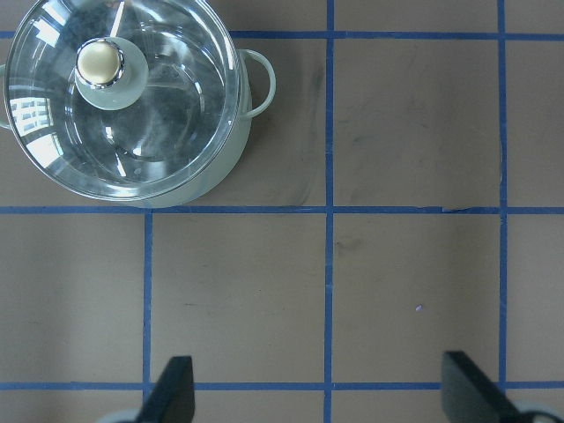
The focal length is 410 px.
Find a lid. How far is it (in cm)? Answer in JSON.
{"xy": [120, 121], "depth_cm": 48.5}
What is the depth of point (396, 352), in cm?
54.7
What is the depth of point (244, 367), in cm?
54.6
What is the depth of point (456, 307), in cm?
54.8
